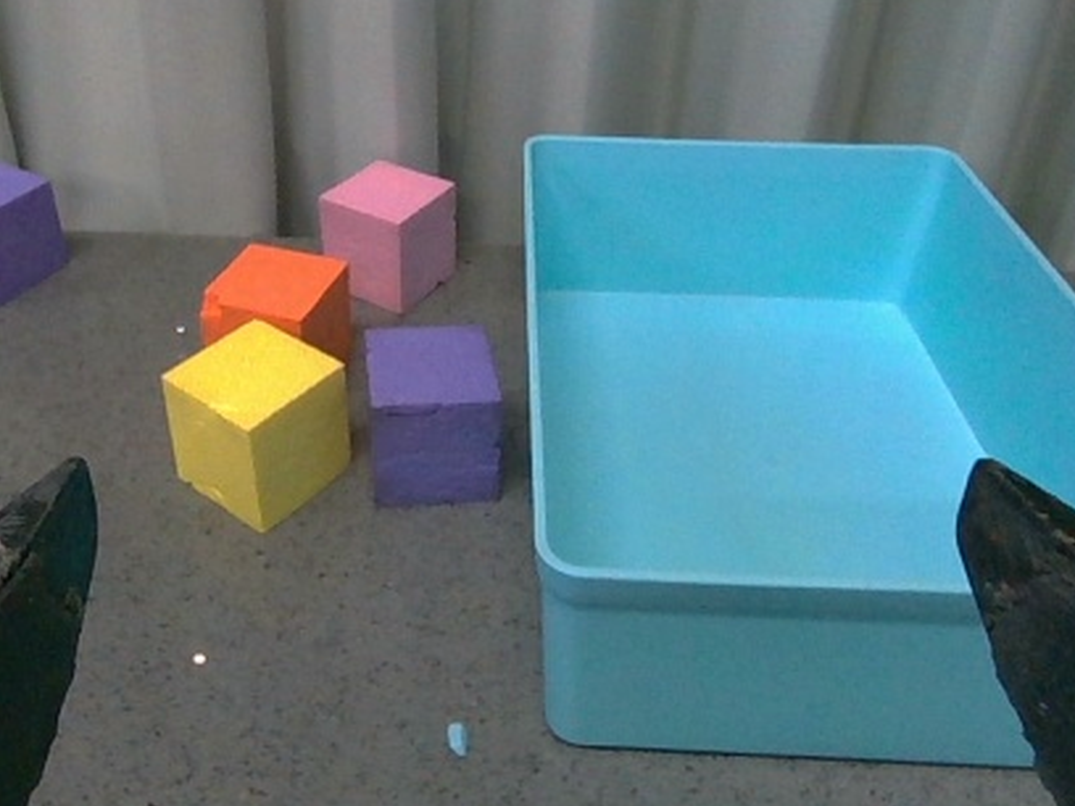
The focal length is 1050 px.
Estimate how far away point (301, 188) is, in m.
0.734
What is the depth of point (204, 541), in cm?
46.6
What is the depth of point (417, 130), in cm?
67.2
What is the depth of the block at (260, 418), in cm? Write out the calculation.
Physical size ≈ 8.4 cm
Edges: (211, 345), (312, 496)
Apparent size = sqrt((312 - 211)^2 + (496 - 345)^2) = 182 px
Distance = focal length * physical size / apparent size = 1050 * 8.4 / 182 = 48.5 cm
